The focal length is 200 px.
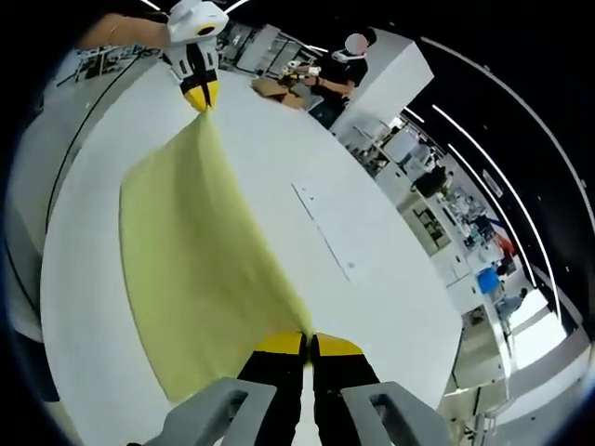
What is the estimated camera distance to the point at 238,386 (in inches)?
2.07

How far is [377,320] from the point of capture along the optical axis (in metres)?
0.375

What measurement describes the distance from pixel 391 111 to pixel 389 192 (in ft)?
5.724

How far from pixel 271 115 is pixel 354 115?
2.181m

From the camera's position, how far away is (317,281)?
0.355 meters

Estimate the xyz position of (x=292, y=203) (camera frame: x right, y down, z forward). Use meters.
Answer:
(-0.030, -0.087, 0.452)

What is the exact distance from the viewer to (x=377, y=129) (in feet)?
7.099

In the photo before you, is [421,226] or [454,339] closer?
[454,339]

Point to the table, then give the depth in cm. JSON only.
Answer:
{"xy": [372, 279], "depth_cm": 44.4}

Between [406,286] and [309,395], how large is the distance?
43.1 centimetres

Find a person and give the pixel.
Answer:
(344, 65)

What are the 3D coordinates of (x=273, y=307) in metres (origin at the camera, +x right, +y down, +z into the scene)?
(-0.022, 0.047, 0.133)

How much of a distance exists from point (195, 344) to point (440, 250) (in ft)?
7.359

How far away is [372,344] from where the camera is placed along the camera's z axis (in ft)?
1.074

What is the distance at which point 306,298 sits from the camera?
0.318 meters

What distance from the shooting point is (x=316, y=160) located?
26.82 inches

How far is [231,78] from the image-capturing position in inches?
37.96

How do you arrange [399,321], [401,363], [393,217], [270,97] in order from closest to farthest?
[401,363], [399,321], [393,217], [270,97]

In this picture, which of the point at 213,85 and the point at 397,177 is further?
the point at 397,177

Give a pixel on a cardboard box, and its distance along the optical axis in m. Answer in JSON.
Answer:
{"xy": [274, 88], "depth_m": 0.952}
